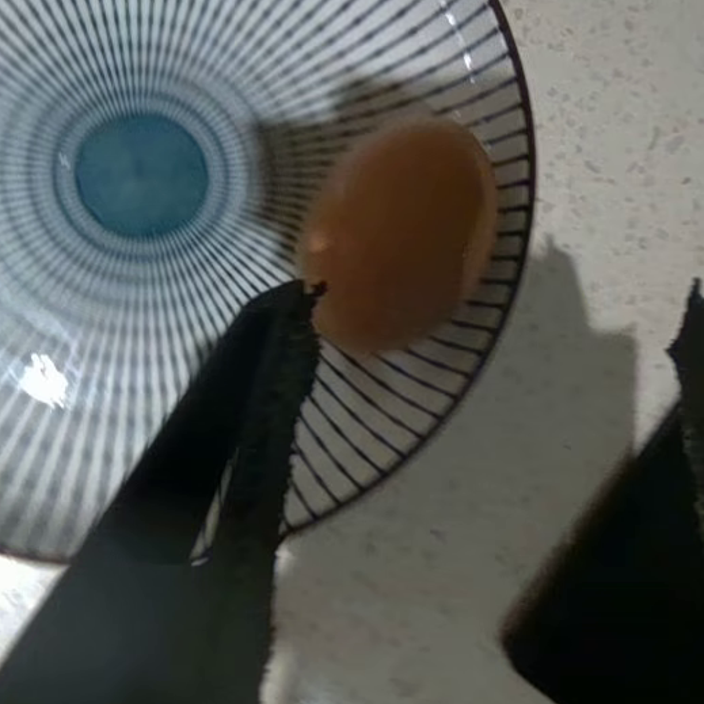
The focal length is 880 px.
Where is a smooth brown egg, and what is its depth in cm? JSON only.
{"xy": [404, 209], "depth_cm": 17.0}
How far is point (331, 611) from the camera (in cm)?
21.0
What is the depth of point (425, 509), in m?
0.221
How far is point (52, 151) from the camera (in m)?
0.211
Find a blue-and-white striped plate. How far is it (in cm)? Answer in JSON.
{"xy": [56, 67], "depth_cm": 20.9}
